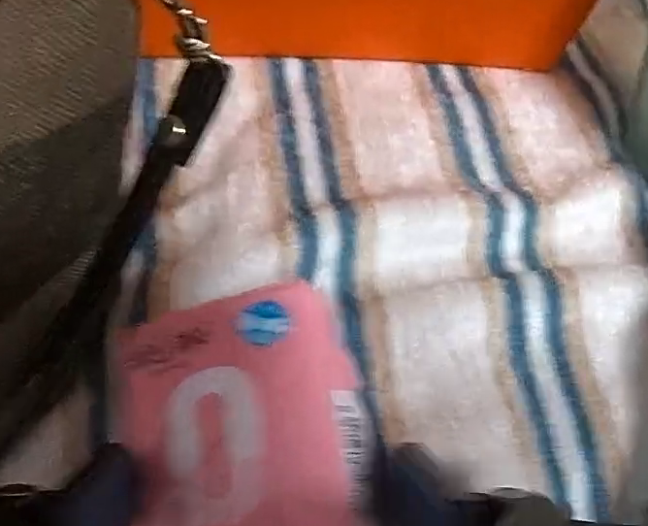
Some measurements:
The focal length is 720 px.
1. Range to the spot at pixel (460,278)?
209 mm, roughly.
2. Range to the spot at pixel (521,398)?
192 mm, roughly.
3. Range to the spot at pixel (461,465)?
181 mm, roughly.
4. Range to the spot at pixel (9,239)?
137 mm, roughly.
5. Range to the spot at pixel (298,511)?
146 mm, roughly.
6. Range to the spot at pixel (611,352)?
201 mm, roughly.
